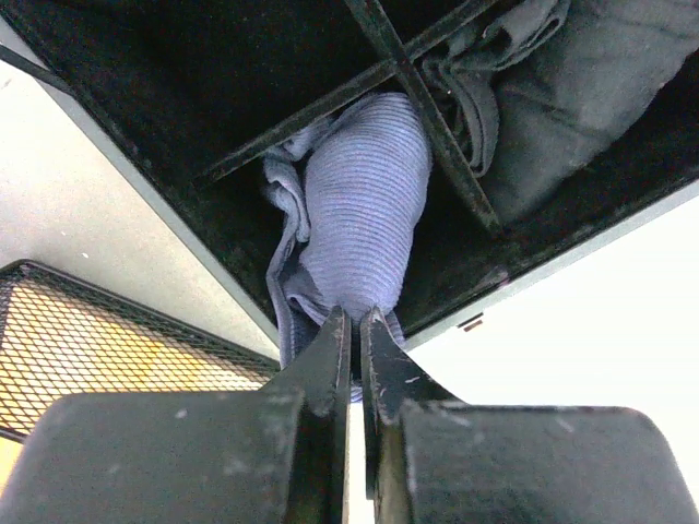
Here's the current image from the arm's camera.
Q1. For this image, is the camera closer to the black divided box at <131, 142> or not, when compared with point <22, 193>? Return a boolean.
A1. True

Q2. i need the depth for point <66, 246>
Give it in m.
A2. It's 0.224 metres away.

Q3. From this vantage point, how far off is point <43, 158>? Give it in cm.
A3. It's 20.5 centimetres away.

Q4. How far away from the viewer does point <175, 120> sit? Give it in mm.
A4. It's about 165 millimetres away.

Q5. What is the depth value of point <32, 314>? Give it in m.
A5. 0.226 metres from the camera.

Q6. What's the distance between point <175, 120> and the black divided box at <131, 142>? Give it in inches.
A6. Approximately 1.5 inches.

